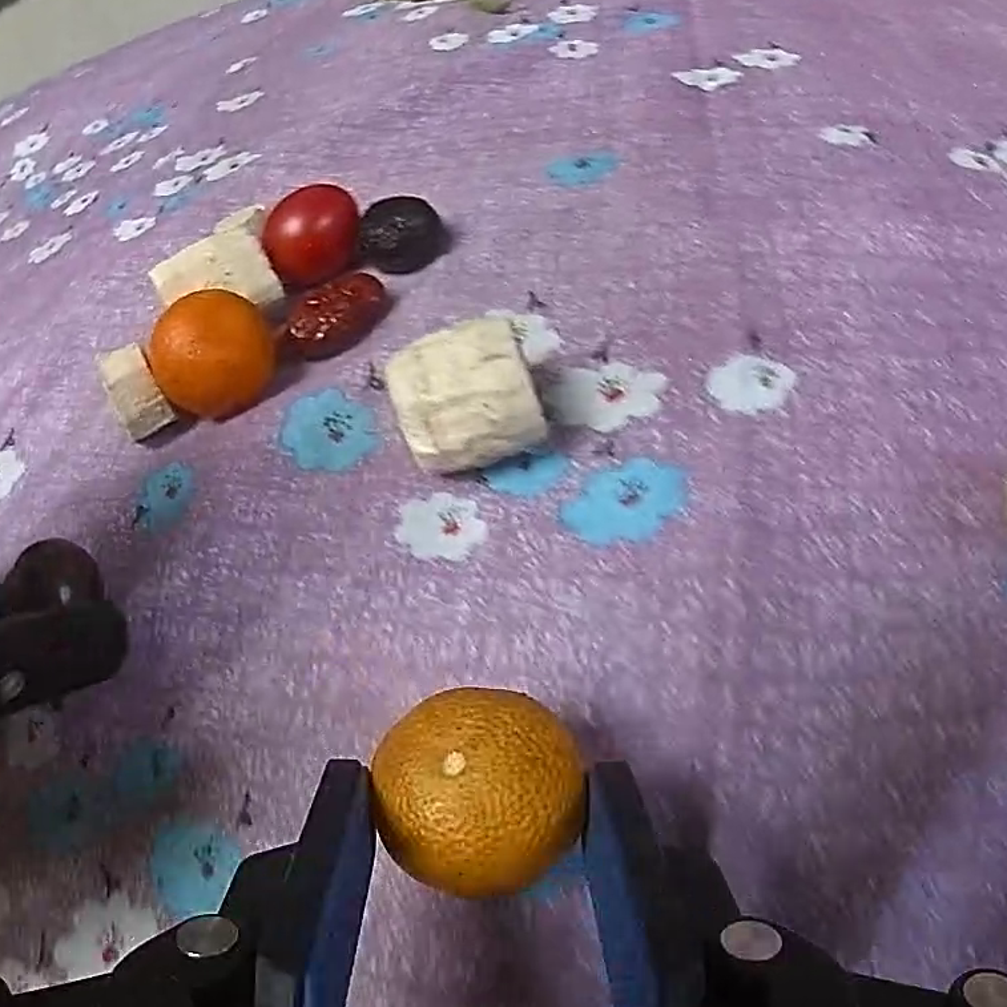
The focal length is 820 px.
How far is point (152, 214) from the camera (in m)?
0.311
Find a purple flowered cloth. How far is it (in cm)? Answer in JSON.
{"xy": [804, 234], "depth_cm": 20.1}
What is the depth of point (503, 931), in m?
0.128
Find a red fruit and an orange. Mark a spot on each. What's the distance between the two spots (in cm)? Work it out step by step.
Red fruit: at (309, 234), depth ≈ 22.2 cm
Orange: at (478, 780), depth ≈ 10.8 cm
Gap across the image ≈ 13.5 cm
Depth gap = 22.2 − 10.8 = 11.4 cm
Distance = √(gap across the image² + depth gap²) = √(13.5² + 11.4²) = 17.7 cm
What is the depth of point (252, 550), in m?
0.187
